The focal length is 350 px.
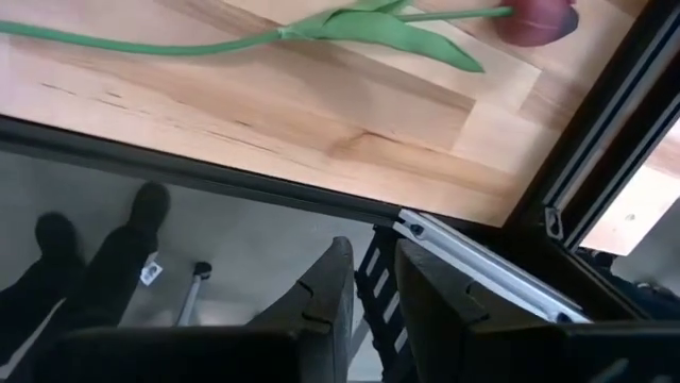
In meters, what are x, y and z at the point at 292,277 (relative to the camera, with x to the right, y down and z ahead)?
(-0.217, 0.338, 1.377)

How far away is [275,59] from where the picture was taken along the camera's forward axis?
0.664 ft

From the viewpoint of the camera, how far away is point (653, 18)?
23.3 centimetres

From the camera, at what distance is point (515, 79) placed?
0.792 ft

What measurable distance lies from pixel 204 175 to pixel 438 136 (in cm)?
16.6

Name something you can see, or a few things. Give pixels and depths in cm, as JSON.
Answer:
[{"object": "green-stemmed dark red flower", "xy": [318, 30], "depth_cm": 18.9}]

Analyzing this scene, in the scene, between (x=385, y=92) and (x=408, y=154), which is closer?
(x=385, y=92)

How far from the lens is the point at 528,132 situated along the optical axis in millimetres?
266

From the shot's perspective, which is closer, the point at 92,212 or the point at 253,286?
the point at 92,212

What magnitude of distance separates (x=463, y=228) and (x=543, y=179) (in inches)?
3.01

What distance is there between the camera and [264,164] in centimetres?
23.3

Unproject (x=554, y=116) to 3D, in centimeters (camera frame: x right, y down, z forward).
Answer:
(16.0, -5.9, 26.4)

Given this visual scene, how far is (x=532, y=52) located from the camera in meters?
0.23

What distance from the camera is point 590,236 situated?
0.34m

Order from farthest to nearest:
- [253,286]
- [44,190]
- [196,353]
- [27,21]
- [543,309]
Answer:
1. [253,286]
2. [44,190]
3. [543,309]
4. [27,21]
5. [196,353]

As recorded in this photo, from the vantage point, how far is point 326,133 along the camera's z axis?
0.23 meters

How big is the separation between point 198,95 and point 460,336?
19.7 cm

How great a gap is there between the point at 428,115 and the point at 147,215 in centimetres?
105.5
